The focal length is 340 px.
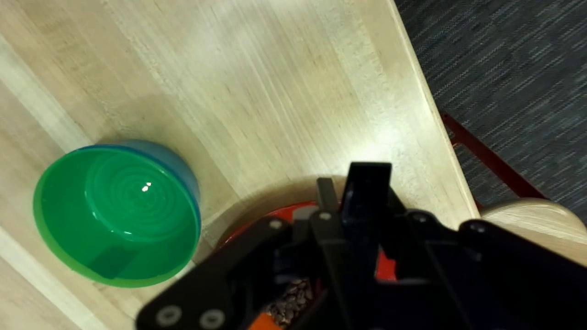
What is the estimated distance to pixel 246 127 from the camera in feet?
0.922

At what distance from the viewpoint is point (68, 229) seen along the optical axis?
0.893 feet

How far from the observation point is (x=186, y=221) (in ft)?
0.945

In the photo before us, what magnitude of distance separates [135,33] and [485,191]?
156.0cm

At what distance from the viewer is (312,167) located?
0.294m

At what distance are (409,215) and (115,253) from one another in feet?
0.867

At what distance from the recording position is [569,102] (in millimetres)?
1340

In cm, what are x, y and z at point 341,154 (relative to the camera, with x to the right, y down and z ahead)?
(4.1, -0.9, 29.0)

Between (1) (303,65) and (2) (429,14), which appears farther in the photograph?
(2) (429,14)

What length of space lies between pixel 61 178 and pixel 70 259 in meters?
0.069

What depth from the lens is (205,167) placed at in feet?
0.967

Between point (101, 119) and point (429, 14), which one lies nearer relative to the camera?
point (101, 119)

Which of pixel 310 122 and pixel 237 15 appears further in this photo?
pixel 310 122

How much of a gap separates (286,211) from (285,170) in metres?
0.037

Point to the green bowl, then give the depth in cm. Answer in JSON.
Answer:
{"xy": [138, 197], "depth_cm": 29.2}

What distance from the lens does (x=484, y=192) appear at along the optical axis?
1.469 m

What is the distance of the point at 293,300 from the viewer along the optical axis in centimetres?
33.2

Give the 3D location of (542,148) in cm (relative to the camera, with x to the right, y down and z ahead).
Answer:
(103.9, -7.0, 140.9)
